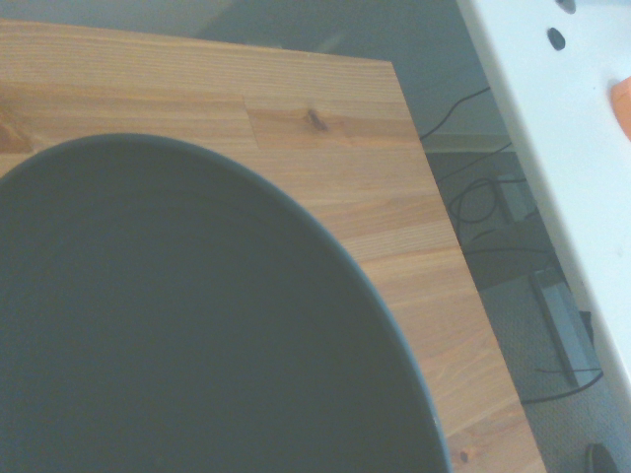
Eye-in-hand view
Guess how far the table seen at column 414, row 237 is from the lens. Use mm. Return JSON.
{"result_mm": 491}

What's the camera's distance to the spot at column 455, row 431, in mm? Return JSON.
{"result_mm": 439}

Where along the depth axis is the spot at column 571, row 342, counting from the camera, in mm? Return JSON.
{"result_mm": 1886}

Distance of the spot at column 19, row 68 from the lens, in mm? Return JSON.
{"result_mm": 342}

Compute the depth of the spot at column 451, row 339 in camera coordinates. Use mm. Return JSON.
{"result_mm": 473}

Checking: how far is the spot at column 507, row 197 from my camera right now, in mm? Return JSON.
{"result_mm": 1964}

Is the spot at column 503, row 45 more remote from the camera than the spot at column 529, row 339? Return JSON.
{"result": false}

